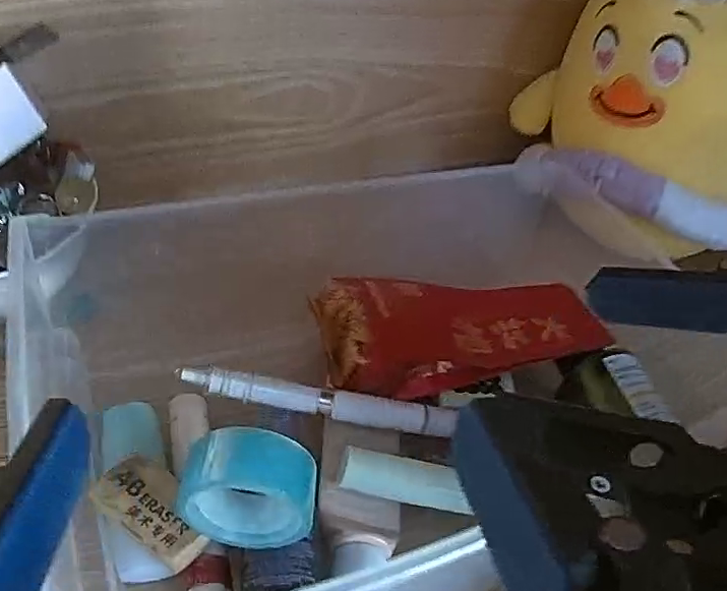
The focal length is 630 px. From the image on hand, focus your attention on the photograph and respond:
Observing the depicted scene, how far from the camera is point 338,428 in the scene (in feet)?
0.769

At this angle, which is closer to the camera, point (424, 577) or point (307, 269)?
point (424, 577)

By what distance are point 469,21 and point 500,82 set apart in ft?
0.186

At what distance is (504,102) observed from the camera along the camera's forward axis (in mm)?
418

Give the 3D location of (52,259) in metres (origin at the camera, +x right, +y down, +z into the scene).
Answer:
(-0.118, -0.012, 0.217)

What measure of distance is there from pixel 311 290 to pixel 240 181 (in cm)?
11.5

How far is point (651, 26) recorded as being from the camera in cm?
30.2

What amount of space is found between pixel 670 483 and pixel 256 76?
0.960ft

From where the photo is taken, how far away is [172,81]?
0.305 metres

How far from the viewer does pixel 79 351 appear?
0.247m

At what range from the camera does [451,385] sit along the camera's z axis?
9.47 inches

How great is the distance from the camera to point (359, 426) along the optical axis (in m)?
0.237

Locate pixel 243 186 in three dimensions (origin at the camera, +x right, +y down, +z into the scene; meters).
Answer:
(-0.071, -0.065, 0.364)

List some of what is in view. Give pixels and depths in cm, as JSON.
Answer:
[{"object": "red packet", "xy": [452, 333], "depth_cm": 25.7}]

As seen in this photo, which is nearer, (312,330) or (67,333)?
(67,333)

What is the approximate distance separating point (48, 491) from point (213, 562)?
0.109m

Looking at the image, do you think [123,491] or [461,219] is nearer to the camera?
[123,491]

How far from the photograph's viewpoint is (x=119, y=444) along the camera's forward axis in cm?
21.3
